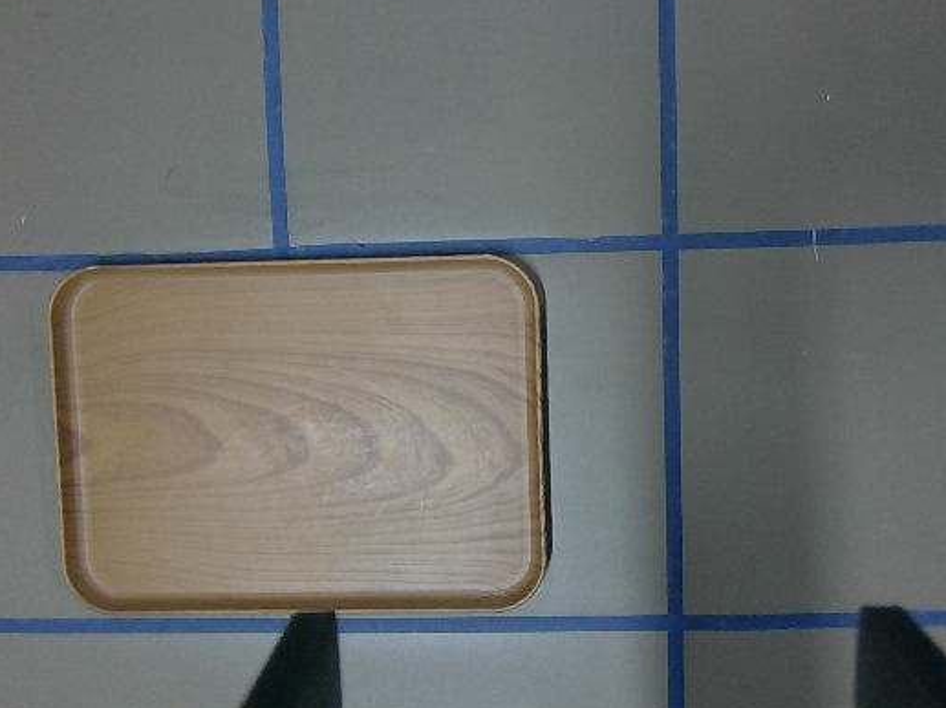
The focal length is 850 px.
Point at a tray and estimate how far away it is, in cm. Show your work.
Pixel: (291, 436)
Edge pixels: (59, 444), (542, 431)
Size in the image = √((542 - 59)² + (444 - 431)²) = 483 px
Actual size ≈ 31.2 cm
Depth = focal length × actual size / size in the image = 850 × 31.2 / 483 = 54.9 cm
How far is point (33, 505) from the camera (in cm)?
55.1
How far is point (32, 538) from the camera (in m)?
0.552
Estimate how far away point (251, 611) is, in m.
0.548
